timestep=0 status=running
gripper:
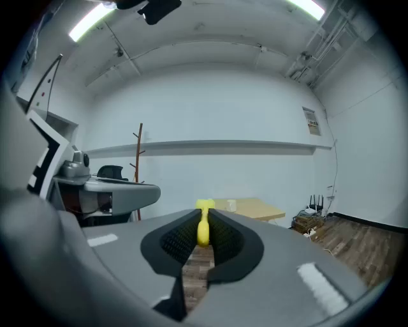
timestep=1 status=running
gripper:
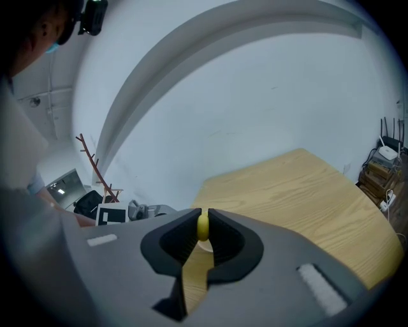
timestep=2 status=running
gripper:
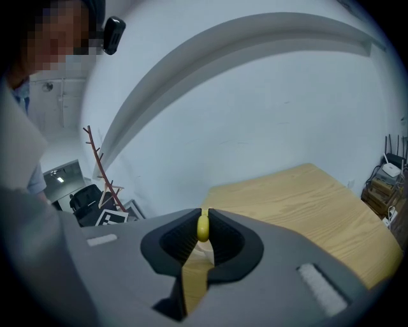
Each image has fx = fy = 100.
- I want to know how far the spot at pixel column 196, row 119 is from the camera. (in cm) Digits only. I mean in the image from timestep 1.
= 49
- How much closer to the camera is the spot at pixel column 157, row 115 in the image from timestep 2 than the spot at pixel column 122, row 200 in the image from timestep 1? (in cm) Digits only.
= 78
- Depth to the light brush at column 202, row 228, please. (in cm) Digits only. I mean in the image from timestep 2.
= 8
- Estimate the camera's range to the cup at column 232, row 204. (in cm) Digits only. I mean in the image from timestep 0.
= 75
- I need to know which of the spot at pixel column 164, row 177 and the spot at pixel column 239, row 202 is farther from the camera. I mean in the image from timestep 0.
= spot at pixel column 164, row 177
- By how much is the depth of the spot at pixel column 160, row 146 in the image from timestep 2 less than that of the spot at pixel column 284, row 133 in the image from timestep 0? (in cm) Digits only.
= 46
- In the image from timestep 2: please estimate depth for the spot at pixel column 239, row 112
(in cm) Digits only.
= 43
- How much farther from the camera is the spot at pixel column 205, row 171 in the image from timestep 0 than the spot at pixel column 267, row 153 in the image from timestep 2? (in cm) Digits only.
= 82
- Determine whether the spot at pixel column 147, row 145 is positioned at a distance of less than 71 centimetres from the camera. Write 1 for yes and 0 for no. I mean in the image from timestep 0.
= 0
